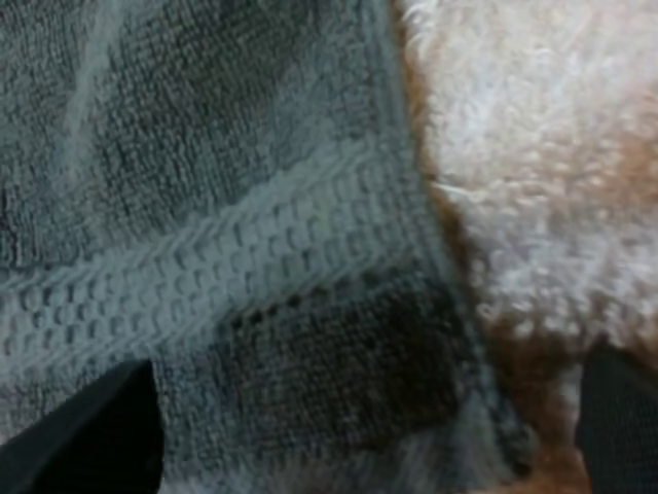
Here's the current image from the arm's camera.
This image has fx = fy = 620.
**Question:** Can you tell me whether the point at 191,320 or the point at 481,238 is closer to the camera?
[A] the point at 481,238
[B] the point at 191,320
**Answer:** A

**Question:** Tell me the distance from the viewpoint to the point at 240,352.
[A] 0.219 metres
[B] 0.130 metres
**Answer:** B

**Question:** Tell me if the point at 74,252 is farther away than the point at 610,78.
[A] Yes
[B] No
**Answer:** A

**Question:** Q: distance between the point at 481,238 and the point at 240,352?
[A] 0.031 metres
[B] 0.055 metres
[C] 0.017 metres
**Answer:** B

